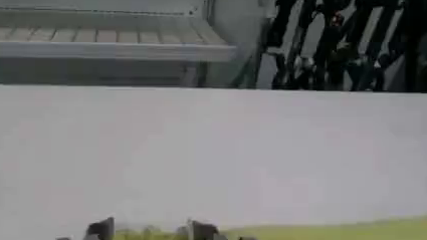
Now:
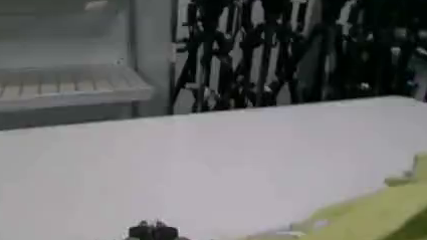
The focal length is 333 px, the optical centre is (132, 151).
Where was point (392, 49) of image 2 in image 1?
out of view
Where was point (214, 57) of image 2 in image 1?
[319, 15]
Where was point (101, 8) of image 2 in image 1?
out of view
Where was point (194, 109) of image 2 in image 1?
[277, 80]
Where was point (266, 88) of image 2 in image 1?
[376, 62]
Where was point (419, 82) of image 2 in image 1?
out of view
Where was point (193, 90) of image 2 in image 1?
[277, 57]
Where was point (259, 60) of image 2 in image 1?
[374, 25]
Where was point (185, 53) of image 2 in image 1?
[275, 8]
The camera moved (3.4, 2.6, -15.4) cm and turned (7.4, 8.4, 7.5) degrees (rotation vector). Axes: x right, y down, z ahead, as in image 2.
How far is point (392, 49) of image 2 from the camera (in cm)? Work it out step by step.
Match in image 1: out of view, so can't triangulate
Estimated depth: about 132.1 cm
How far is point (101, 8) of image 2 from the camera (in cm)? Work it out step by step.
Match in image 1: out of view, so can't triangulate
Estimated depth: about 128.7 cm
